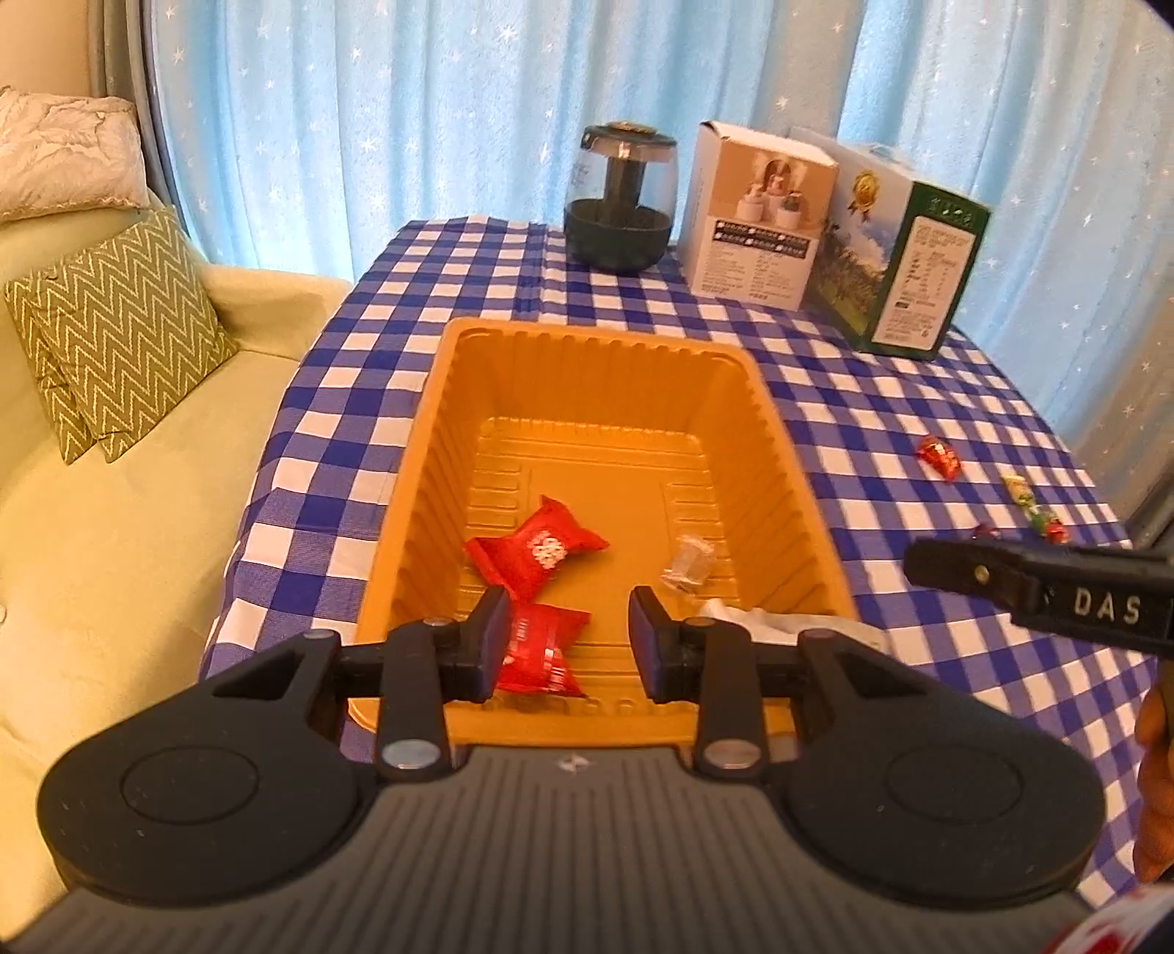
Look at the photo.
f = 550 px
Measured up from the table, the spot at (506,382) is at 26mm.
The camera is 252mm above the table.
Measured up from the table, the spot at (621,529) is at 0mm.
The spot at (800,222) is 106mm above the table.
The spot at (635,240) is 41mm above the table.
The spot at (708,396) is 30mm above the table.
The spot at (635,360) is 49mm above the table.
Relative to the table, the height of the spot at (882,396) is 0mm.
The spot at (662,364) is 48mm above the table.
